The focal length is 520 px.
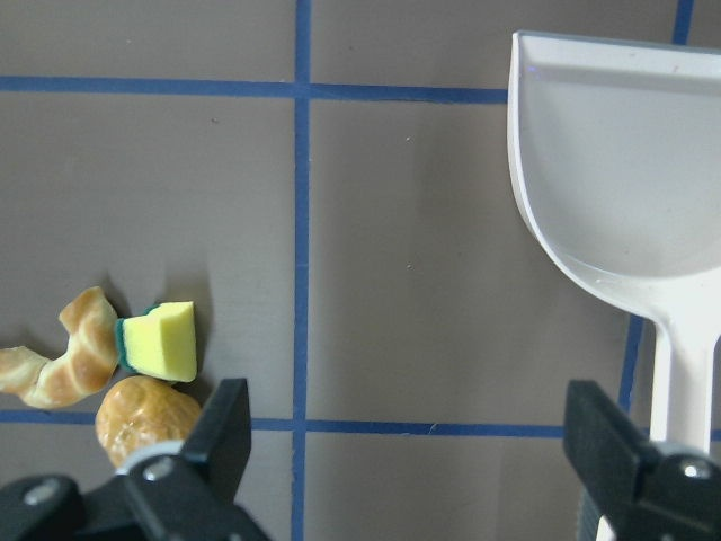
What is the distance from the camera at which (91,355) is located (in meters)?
0.346

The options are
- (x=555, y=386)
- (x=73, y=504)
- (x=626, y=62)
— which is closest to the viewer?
(x=73, y=504)

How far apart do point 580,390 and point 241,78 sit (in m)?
0.298

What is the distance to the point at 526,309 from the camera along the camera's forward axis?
1.203 feet

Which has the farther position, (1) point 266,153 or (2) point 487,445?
(2) point 487,445

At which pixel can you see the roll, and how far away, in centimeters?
[141, 415], 32.1 centimeters

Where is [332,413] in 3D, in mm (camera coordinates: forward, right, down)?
(375, -23, 103)

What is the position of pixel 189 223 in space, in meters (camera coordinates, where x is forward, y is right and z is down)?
(0.356, -0.120, -0.031)

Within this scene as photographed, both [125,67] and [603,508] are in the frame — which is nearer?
[603,508]

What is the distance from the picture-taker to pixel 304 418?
0.376 metres

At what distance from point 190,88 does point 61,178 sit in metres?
0.107

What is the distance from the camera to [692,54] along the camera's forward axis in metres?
0.339

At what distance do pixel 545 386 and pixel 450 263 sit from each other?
113 millimetres

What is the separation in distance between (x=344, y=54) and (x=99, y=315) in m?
0.236

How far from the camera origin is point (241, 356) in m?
0.368

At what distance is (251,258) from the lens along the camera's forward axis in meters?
0.358

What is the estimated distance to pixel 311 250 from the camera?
1.175 ft

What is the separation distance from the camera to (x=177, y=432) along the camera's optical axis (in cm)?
32.8
